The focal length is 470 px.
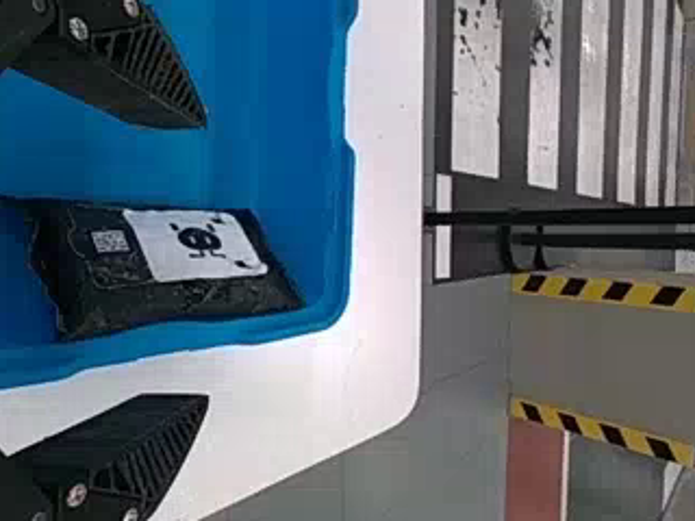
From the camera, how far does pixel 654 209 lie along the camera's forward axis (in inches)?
48.03

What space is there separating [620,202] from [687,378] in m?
2.206

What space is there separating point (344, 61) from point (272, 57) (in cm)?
5.4

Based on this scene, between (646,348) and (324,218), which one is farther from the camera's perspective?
(646,348)

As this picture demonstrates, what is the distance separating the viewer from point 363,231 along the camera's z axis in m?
0.434

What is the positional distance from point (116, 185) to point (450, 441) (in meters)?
1.930

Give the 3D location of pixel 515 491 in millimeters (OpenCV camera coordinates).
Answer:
(886, 1218, 2415)

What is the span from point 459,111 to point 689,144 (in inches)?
206.88

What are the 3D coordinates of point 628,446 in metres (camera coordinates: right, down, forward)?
(1.200, 0.794, 1.925)

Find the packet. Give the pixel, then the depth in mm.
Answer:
(157,287), 241 mm

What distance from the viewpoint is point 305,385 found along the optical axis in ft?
1.297

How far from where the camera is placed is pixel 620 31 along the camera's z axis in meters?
3.373

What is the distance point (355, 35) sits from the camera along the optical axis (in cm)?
41.5

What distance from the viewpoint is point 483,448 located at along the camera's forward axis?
2.156 m

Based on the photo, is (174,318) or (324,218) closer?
(174,318)

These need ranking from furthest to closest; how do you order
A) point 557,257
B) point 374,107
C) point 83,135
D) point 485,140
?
1. point 557,257
2. point 485,140
3. point 374,107
4. point 83,135

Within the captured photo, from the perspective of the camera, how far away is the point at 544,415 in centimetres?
217.0

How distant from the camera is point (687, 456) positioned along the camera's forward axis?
1767 mm
